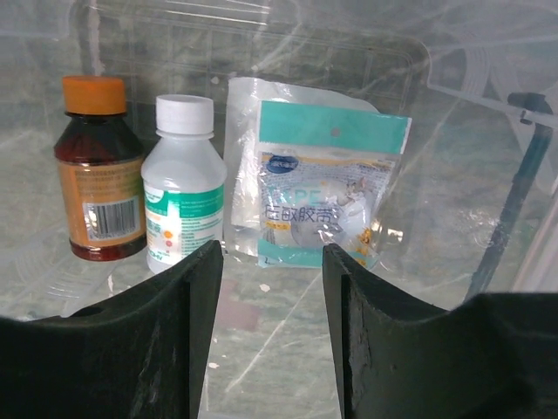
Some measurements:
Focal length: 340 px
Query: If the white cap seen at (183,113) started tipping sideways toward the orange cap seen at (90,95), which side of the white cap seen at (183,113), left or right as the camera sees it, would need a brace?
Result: left
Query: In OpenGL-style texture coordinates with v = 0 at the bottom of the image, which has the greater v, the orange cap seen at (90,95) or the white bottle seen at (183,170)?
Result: the orange cap
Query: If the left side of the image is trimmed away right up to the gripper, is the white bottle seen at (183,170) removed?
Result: yes
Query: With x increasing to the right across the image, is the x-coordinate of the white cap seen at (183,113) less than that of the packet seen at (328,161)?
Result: yes
